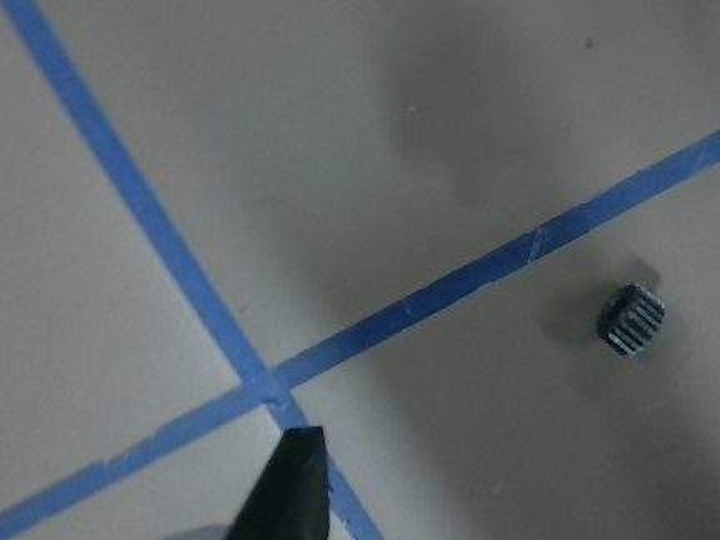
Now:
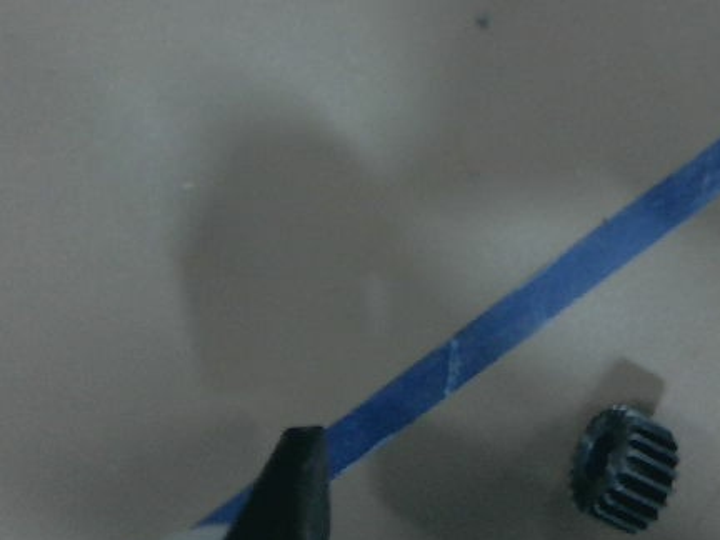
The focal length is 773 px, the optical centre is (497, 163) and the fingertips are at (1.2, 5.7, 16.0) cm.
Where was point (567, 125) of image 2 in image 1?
[625, 112]
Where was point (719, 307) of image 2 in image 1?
[698, 237]
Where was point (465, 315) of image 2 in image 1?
[548, 215]
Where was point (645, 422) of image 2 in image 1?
[648, 295]
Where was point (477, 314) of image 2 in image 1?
[555, 215]
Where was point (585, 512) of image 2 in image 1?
[602, 337]
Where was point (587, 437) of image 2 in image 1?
[612, 299]
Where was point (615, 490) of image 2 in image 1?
[622, 326]
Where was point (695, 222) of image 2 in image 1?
[691, 182]
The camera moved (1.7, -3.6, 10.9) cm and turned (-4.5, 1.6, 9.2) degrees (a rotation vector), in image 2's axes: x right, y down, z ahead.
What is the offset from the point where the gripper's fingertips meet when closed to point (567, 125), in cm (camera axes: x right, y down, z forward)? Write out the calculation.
Match in image 1: (625, 112)
Lens distortion: small
Corrected for the turn = (625, 112) rotated by (4.5, -1.6, -9.2) degrees = (589, 33)
Shift in y = 33 − 125 = -92 px
Pixels from centre = 33 − 163 = -130 px
Depth = (focal length × move down − pixels from centre × move ahead) / shift = (773 × (-3.6) − (-130) × 10.9) / (-92) = (-2782.8 − (-1417)) / (-92) = -1365.8 / (-92) = 14.8 cm
Right of the camera = (x − centre x) × depth / focal length = (567 − 497) × 14.8 / 773 = 1.3 cm
Down from the camera = (y − centre y) × depth / focal length = (125 − 163) × 14.8 / 773 = -0.7 cm
From the fingertips = (right, down, depth) − fingertips = (1.3, -0.7, 14.8) − (1.2, 5.7, 16.0) = (0.1, -6.4, -1.2) cm
Between the fingers? no
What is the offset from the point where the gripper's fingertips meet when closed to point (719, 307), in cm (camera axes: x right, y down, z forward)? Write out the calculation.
Match in image 1: (698, 237)
Lens distortion: small
Corrected for the turn = (698, 237) rotated by (4.5, -1.6, -9.2) degrees = (679, 145)
Shift in y = 145 − 307 = -162 px
Pixels from centre = 145 − 163 = -18 px
Depth = (focal length × move down − pixels from centre × move ahead) / shift = (773 × (-3.6) − (-18) × 10.9) / (-162) = (-2782.8 − (-196.2)) / (-162) = -2586.6 / (-162) = 16.0 cm
Right of the camera = (x − centre x) × depth / focal length = (719 − 497) × 16.0 / 773 = 4.6 cm
Down from the camera = (y − centre y) × depth / focal length = (307 − 163) × 16.0 / 773 = 3.0 cm
From the fingertips = (right, down, depth) − fingertips = (4.6, 3.0, 16.0) − (1.2, 5.7, 16.0) = (3.4, -2.7, 0.0) cm
Between the fingers? no
